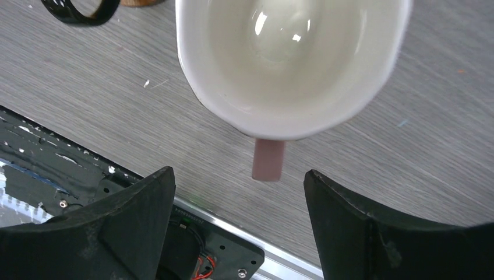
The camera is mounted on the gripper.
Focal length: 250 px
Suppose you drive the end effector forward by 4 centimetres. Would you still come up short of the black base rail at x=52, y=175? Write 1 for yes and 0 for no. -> 1
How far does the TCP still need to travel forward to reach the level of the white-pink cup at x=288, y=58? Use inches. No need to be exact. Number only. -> 4
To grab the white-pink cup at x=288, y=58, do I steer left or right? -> right
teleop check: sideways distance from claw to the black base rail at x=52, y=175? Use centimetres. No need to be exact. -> left 21
